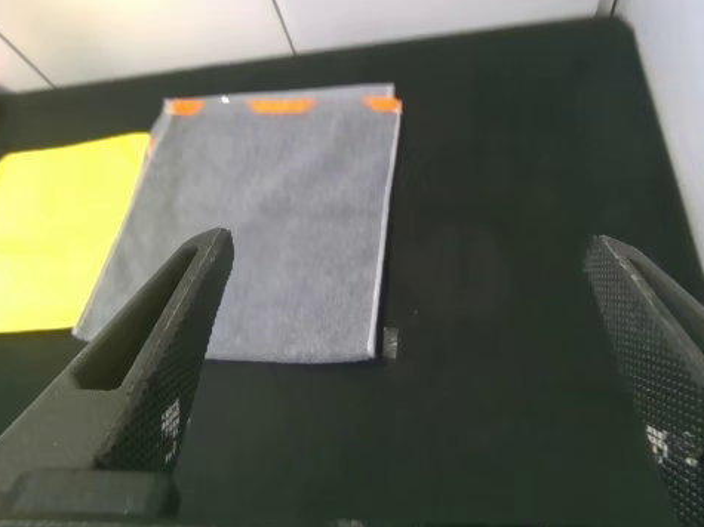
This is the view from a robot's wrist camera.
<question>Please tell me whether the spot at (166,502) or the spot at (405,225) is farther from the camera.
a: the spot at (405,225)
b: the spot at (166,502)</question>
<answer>a</answer>
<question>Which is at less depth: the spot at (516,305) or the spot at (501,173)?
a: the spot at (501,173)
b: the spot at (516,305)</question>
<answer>b</answer>
